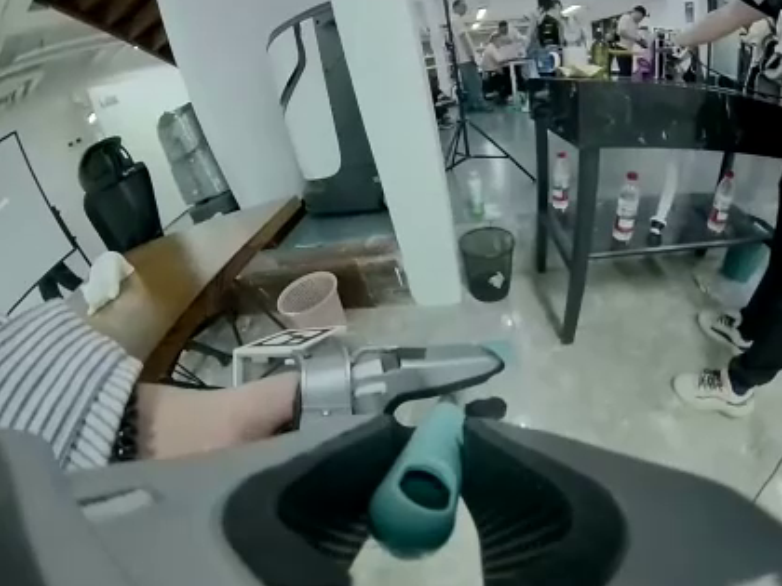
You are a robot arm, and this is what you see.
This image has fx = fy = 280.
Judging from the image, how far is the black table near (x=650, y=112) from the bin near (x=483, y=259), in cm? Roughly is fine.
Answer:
roughly 77 centimeters
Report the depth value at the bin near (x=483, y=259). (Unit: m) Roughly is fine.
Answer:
roughly 1.13 meters
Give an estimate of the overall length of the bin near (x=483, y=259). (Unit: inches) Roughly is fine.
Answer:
roughly 13 inches
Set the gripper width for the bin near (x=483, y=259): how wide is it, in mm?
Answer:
roughly 206 millimeters
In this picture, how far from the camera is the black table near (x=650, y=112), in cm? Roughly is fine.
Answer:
roughly 47 centimeters
